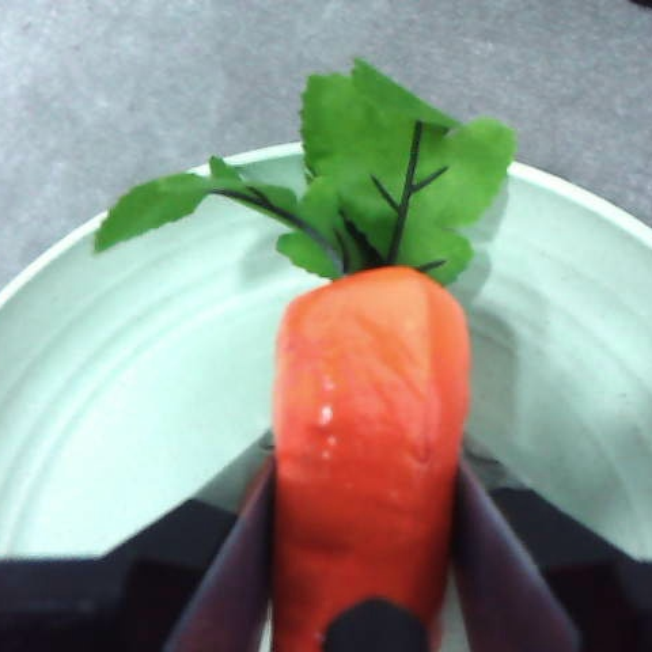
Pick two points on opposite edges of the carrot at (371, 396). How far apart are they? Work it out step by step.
Real size ≈ 5.5 cm
Endpoints: (371, 270), (371, 596)
Size in the image = 596 - 270 = 326 px
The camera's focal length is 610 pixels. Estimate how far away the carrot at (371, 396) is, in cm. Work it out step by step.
Distance = focal length × real size / size in the image = 610 × 5.5 / 326 = 10.3 cm
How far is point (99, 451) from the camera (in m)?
0.156
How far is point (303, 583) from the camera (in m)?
0.100
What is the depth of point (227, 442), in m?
0.149
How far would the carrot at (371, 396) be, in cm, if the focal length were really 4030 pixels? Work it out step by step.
Distance = focal length × real size / size in the image = 4030 × 5.5 / 326 = 68.0 cm
